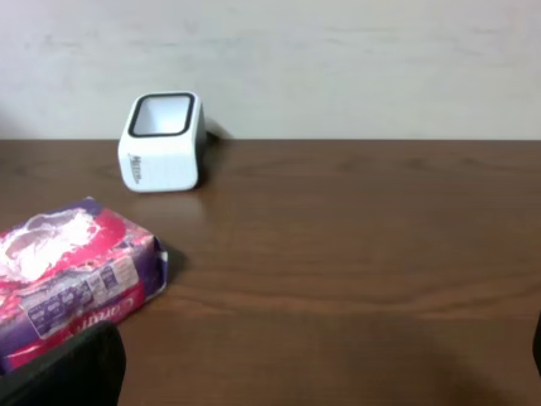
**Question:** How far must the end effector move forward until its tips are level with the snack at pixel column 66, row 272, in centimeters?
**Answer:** About 16.1 centimetres.

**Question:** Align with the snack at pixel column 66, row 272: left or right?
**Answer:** Left.

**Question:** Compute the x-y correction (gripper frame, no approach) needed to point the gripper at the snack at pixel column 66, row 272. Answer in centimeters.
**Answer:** Left by 17.5 centimetres, down by 8.9 centimetres.

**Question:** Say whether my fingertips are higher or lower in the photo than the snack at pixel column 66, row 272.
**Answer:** Lower.

